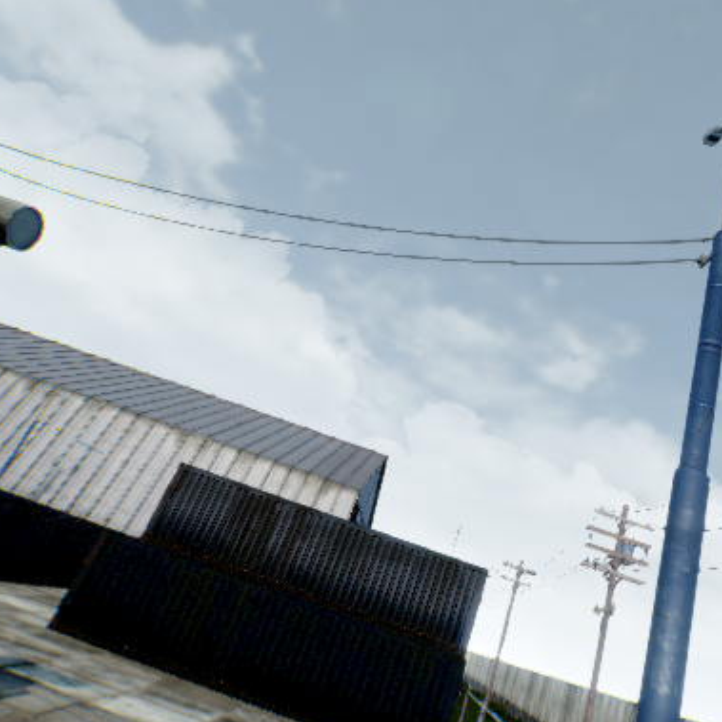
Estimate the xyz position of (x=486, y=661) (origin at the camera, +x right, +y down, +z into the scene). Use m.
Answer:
(14.84, 34.06, 69.30)

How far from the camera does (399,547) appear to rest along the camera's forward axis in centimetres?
2291

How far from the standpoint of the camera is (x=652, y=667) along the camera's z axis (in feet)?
14.4

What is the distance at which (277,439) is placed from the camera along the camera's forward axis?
2225 inches

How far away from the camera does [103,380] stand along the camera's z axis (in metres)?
59.5

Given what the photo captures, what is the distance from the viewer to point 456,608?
2196cm

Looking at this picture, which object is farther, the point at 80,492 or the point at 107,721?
the point at 80,492

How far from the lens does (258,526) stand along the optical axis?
23579 mm

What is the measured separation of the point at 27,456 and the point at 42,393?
18.1ft

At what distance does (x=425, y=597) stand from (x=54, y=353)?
5258 centimetres

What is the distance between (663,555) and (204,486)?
2135cm

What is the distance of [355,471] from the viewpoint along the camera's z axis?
53304 mm

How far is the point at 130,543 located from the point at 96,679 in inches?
219

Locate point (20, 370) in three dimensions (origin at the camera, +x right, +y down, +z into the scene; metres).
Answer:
(-26.99, 0.62, 55.08)

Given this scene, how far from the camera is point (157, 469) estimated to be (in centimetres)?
4993

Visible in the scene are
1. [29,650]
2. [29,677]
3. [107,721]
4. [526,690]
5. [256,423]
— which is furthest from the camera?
[256,423]

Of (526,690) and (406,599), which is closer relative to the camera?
(406,599)

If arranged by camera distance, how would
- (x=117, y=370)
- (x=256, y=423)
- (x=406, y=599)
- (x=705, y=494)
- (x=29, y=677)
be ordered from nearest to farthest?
1. (x=705, y=494)
2. (x=29, y=677)
3. (x=406, y=599)
4. (x=256, y=423)
5. (x=117, y=370)

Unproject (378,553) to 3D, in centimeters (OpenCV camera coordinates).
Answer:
(86, 703, 2290)

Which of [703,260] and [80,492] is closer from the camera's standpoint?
[703,260]

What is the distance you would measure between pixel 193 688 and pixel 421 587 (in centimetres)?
789

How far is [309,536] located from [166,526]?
5131 millimetres

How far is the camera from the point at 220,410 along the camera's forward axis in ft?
197
